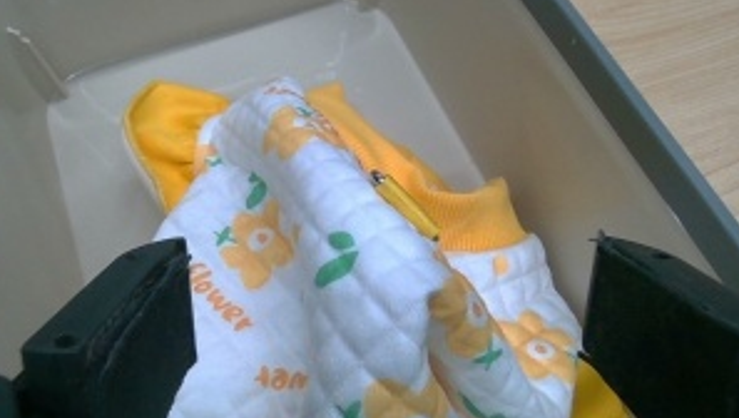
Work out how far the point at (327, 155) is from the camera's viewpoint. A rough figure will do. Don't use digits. Fifteen centimetres
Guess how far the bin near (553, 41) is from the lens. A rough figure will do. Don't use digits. Eighteen centimetres
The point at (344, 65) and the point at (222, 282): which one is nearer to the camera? The point at (222, 282)
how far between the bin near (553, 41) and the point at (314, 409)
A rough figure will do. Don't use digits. Fourteen centimetres
